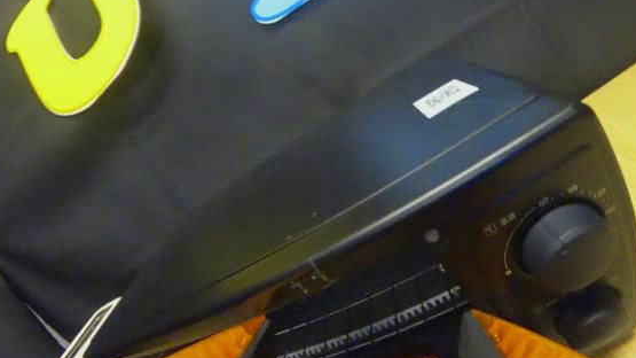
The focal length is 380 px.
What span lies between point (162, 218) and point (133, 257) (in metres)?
0.14

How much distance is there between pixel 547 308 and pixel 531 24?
40.4 cm

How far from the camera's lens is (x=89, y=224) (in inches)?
24.02

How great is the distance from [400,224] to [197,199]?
48.5 cm

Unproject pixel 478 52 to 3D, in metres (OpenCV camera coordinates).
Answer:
(0.191, -0.174, 0.392)

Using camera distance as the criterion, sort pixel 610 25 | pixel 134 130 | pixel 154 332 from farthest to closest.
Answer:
pixel 134 130
pixel 610 25
pixel 154 332

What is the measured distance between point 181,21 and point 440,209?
464 millimetres

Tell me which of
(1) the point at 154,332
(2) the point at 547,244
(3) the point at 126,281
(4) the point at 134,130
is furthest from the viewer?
(3) the point at 126,281

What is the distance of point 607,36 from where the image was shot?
34.6cm

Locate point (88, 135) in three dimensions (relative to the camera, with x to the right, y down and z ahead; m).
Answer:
(-0.373, -0.074, 0.510)

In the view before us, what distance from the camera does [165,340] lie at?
5.95 inches

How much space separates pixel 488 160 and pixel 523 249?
0.04 m

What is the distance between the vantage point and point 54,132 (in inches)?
20.27

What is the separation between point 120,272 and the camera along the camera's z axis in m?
0.65

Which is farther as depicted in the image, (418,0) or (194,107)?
(194,107)

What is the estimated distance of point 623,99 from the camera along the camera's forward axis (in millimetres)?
325

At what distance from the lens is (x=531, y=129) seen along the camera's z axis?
9.6cm

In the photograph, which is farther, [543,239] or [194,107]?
[194,107]

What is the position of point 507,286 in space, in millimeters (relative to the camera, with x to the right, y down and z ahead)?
(66, 44, 115)

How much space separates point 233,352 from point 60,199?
652 millimetres

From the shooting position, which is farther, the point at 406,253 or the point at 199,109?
the point at 199,109

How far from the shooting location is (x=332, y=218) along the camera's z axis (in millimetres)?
132

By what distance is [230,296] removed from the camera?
0.430ft
